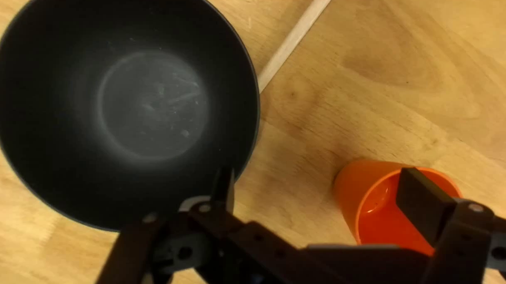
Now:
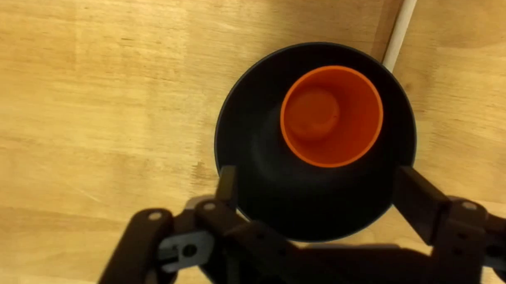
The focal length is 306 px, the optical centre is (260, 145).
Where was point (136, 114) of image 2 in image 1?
out of view
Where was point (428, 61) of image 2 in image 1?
[323, 76]
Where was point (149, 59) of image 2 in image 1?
out of view
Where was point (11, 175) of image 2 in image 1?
out of view
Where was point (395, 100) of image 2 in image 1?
[248, 91]
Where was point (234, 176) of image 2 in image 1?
on the gripper
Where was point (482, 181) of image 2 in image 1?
[336, 227]
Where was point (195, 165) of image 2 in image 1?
hidden
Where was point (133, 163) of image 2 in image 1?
out of view
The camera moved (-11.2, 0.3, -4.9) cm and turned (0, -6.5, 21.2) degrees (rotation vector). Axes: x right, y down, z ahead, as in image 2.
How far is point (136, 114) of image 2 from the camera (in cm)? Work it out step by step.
In image 1: out of view, so can't triangulate
Depth: about 31.4 cm
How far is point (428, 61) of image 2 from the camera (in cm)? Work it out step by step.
In image 1: (323, 76)
Lens distortion: small
Corrected for the turn = (323, 76) rotated by (0, 6.5, -21.2) degrees = (329, 49)
Shift in x = 329 - 428 = -99 px
Pixels from centre = 329 - 260 = 69 px
Depth = (focal length * move right - pixels from centre * move ahead) / shift = (306 * (-11.2) - 69 * (-4.9)) / (-99) = (-3427.2 - (-338.1)) / (-99) = -3089.1 / (-99) = 31.2 cm
